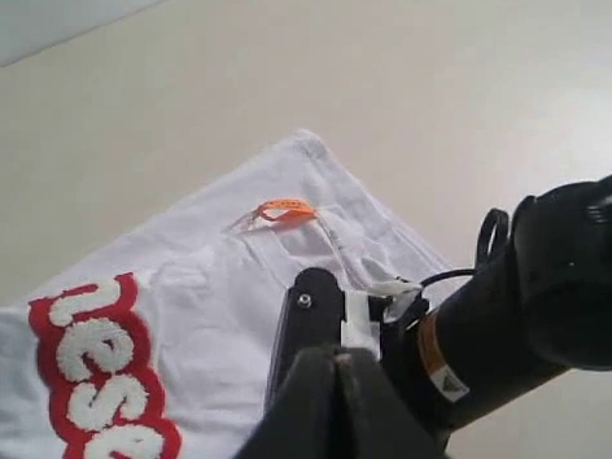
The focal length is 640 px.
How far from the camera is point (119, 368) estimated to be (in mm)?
431

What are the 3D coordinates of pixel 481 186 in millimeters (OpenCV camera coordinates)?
(163, -40, 586)

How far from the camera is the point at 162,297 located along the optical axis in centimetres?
48.1

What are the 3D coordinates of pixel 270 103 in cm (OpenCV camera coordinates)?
(-3.4, -12.2, 61.6)

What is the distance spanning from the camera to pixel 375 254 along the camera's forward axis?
52.5cm

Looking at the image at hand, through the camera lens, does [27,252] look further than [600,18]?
No

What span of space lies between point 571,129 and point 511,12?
0.189 metres

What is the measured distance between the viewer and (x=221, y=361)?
457mm

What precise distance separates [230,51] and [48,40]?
0.559 feet

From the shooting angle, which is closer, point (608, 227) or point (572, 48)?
point (608, 227)

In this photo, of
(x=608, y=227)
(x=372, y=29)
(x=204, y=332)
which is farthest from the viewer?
(x=372, y=29)

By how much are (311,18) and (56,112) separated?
11.28 inches

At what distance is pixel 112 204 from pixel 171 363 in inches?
6.01

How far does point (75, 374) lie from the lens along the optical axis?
421 millimetres

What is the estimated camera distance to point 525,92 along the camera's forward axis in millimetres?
668

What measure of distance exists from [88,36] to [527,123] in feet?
1.461

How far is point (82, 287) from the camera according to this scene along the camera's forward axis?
46.0cm

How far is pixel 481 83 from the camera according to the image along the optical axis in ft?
2.193

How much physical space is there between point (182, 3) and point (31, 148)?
0.240 m

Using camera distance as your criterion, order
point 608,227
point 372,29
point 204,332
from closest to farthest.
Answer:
point 608,227 → point 204,332 → point 372,29

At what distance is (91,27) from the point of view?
0.646m

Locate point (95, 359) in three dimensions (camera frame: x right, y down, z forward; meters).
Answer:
(-0.139, 0.086, 0.429)
